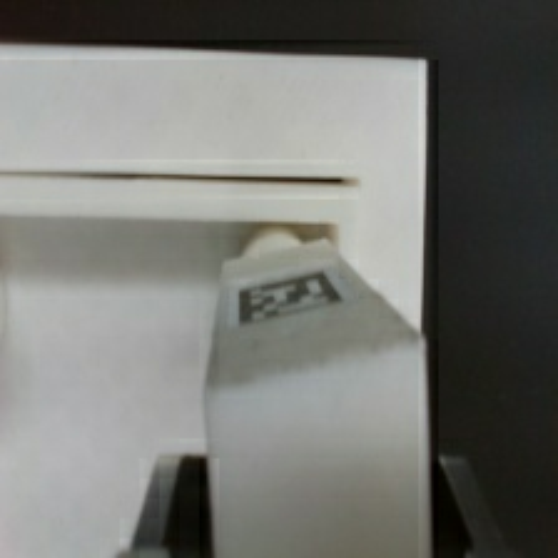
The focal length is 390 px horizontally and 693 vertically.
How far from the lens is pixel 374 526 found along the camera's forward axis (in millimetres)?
64

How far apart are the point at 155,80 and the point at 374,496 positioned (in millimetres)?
88

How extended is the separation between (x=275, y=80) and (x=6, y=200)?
0.08 meters

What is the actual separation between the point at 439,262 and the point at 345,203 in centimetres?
5.4

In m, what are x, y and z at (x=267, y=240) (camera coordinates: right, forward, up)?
(-0.005, 0.123, 0.006)

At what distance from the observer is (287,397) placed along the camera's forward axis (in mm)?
61

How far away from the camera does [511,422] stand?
0.16 meters

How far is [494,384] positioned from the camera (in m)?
0.16

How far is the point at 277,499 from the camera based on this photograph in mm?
62

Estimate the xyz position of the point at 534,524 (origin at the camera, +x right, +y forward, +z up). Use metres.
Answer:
(0.104, 0.164, -0.058)

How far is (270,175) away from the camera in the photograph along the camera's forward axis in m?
0.12

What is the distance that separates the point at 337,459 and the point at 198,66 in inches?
3.11

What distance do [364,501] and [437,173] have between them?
0.11 m

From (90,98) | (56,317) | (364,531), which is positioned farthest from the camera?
(56,317)

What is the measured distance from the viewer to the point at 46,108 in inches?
4.43

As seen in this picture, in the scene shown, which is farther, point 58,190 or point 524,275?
point 524,275

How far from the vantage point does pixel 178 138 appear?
115 millimetres

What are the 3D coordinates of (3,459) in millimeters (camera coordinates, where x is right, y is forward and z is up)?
(-104, 147, -39)

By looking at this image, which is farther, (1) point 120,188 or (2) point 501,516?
(2) point 501,516

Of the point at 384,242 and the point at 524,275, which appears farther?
the point at 524,275

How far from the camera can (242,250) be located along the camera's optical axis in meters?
0.14

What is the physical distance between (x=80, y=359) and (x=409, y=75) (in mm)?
126

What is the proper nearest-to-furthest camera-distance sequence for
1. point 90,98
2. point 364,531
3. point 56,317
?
point 364,531
point 90,98
point 56,317
